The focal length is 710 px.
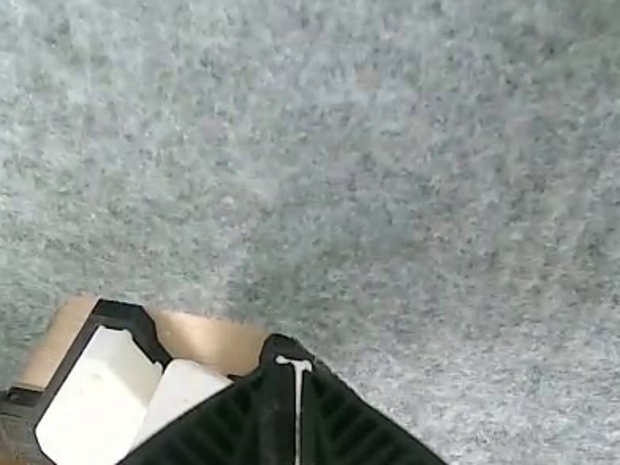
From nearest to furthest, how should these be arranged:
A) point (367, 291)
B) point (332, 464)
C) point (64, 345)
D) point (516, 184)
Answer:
point (332, 464)
point (516, 184)
point (367, 291)
point (64, 345)

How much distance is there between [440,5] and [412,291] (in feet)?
0.246

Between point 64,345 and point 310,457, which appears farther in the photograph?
point 64,345

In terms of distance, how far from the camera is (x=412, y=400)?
21.1cm

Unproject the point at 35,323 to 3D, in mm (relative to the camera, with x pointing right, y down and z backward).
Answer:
(-86, 29, -227)

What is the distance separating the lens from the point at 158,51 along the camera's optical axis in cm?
16.1

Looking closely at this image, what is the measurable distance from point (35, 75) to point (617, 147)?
5.21 inches

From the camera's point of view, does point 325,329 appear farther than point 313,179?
Yes

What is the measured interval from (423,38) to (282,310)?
87 mm

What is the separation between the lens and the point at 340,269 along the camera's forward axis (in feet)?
0.612

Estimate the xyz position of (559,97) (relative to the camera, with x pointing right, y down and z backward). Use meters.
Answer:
(0.052, -0.028, -0.147)

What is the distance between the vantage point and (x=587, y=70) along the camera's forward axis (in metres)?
0.143

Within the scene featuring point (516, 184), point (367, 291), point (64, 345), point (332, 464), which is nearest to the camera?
point (332, 464)

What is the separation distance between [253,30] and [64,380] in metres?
0.140

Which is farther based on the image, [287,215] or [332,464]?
[287,215]

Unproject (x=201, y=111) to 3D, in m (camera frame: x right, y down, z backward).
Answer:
(-0.025, -0.028, -0.168)

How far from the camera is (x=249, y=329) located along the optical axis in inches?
8.29

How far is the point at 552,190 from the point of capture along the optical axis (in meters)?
0.160

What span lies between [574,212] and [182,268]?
4.09 inches

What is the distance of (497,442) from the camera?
8.45 inches

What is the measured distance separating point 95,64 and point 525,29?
94 millimetres

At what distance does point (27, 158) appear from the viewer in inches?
7.39

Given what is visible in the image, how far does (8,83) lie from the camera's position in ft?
0.574
